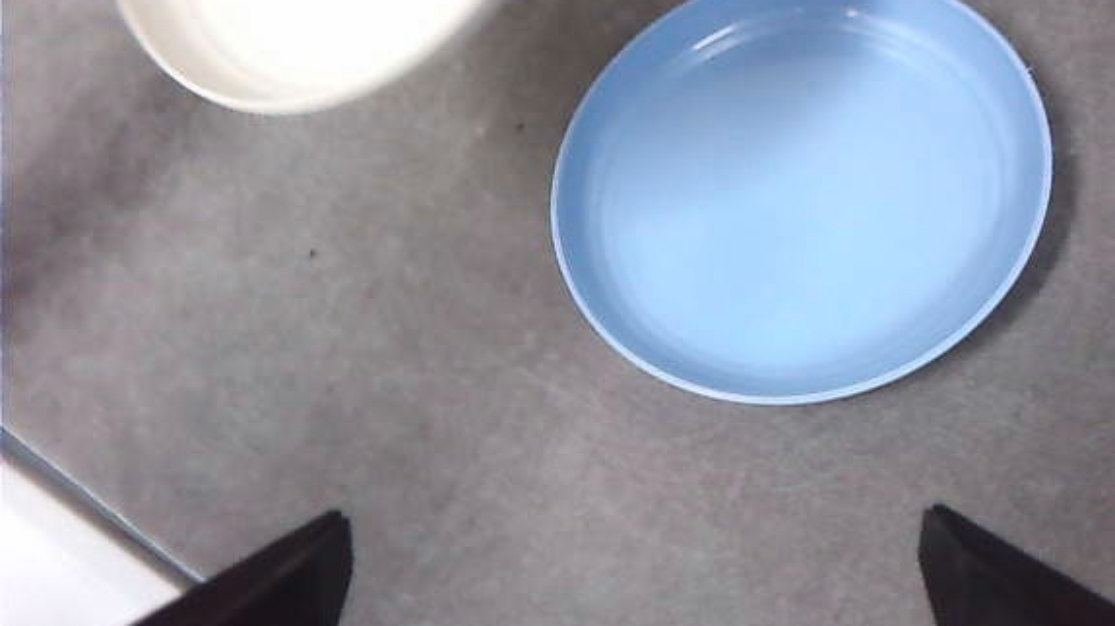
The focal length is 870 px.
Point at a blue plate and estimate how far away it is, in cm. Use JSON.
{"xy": [803, 183], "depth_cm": 37.2}
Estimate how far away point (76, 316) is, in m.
0.467
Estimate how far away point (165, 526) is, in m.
0.405
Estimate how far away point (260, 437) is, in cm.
40.8
